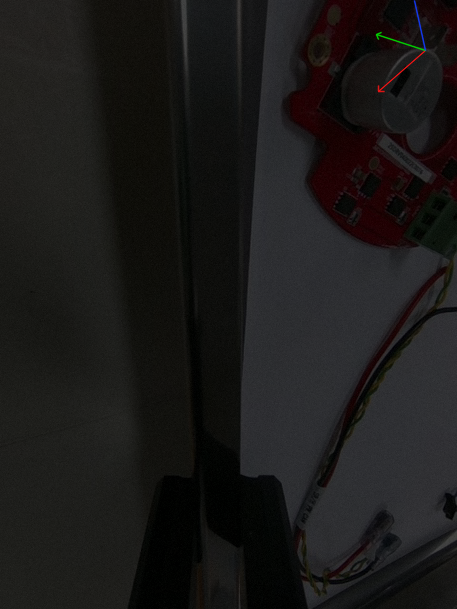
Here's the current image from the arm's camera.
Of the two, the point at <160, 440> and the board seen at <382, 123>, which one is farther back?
The point at <160, 440>
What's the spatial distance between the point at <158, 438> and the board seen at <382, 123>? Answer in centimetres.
Around 11.9 centimetres
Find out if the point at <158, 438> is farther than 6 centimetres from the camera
Yes
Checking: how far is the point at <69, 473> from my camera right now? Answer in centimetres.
Around 12.1 centimetres
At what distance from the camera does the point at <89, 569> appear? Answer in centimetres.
Around 14.1 centimetres
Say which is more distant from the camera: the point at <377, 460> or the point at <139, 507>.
The point at <377, 460>
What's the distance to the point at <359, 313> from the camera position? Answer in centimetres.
Around 14.5 centimetres
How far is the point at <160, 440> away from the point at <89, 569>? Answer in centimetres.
Around 6.1 centimetres
